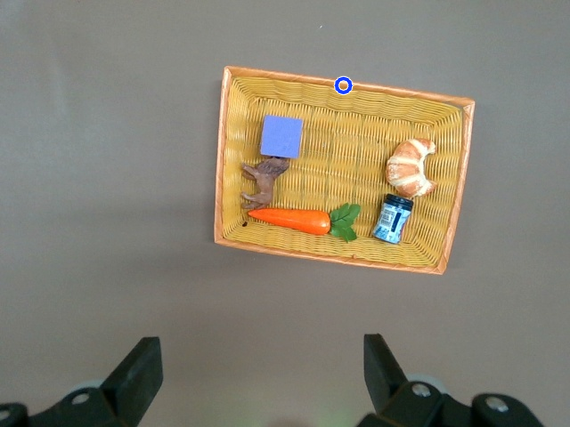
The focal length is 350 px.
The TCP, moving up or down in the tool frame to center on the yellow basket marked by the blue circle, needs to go 21.3 cm up.
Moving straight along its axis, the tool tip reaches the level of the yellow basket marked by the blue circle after 38.1 cm.
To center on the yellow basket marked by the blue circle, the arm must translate right.
